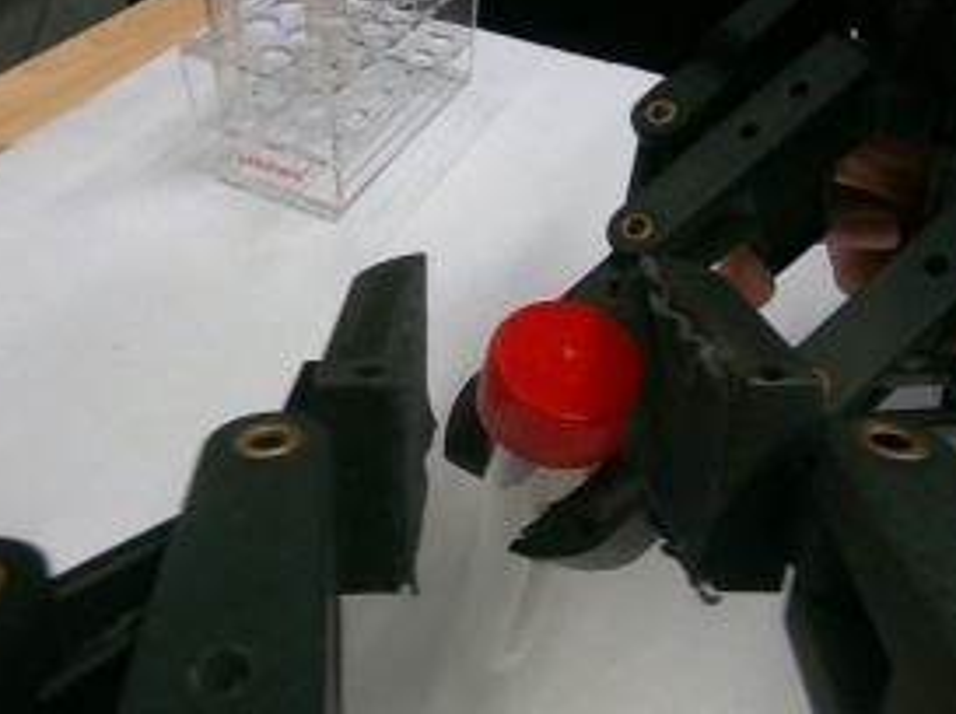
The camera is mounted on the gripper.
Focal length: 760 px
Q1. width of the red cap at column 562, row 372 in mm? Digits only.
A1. 20

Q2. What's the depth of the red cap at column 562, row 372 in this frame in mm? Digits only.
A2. 98

